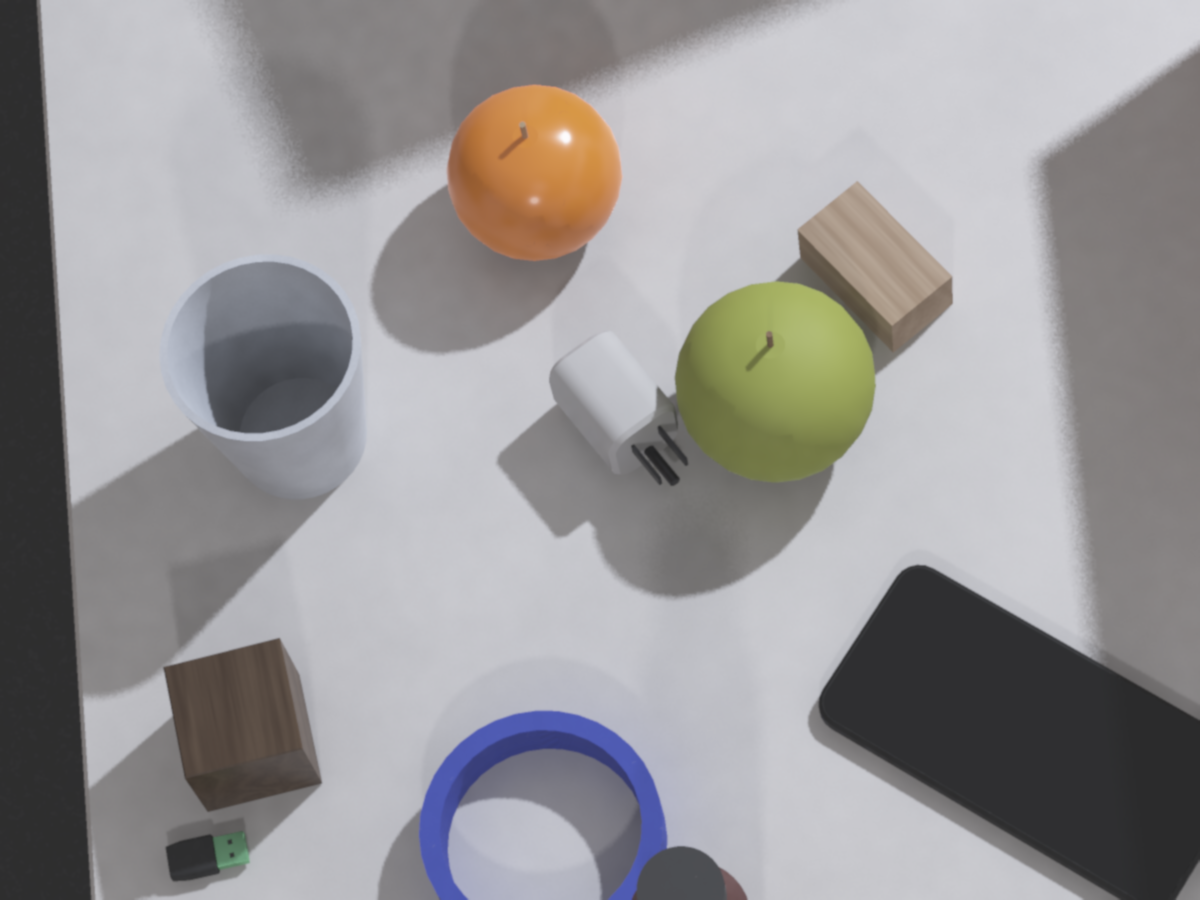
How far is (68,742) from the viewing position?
6.917 feet

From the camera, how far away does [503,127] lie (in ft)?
4.68

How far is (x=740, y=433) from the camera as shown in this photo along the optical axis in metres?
1.38

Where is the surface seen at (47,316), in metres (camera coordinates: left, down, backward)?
(0.335, -0.081, -2.212)

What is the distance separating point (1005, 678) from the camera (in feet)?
4.53

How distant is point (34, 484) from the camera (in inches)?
85.48

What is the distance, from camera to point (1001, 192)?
1467 mm

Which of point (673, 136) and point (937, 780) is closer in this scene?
point (937, 780)

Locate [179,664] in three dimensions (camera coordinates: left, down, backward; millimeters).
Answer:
(159, 81, -1376)

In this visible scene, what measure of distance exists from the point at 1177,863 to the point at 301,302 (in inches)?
15.53

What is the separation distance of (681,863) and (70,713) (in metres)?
0.94

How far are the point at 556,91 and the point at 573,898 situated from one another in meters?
0.32

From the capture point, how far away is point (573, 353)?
1.42 metres

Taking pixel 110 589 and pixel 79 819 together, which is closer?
pixel 110 589

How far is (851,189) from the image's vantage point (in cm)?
144.5

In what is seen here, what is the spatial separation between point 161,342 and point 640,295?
0.666 feet

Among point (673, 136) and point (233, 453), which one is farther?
point (673, 136)
